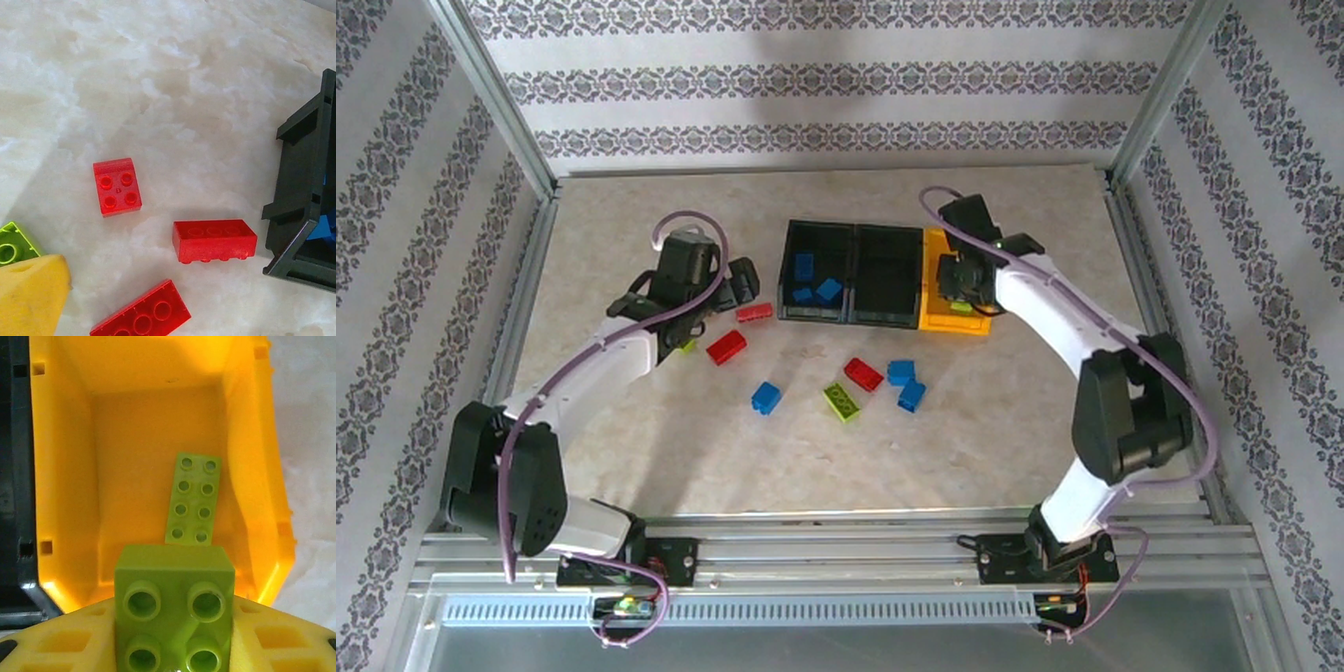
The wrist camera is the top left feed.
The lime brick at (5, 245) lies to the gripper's left.
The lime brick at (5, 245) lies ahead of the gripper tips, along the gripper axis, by 0.074 metres.
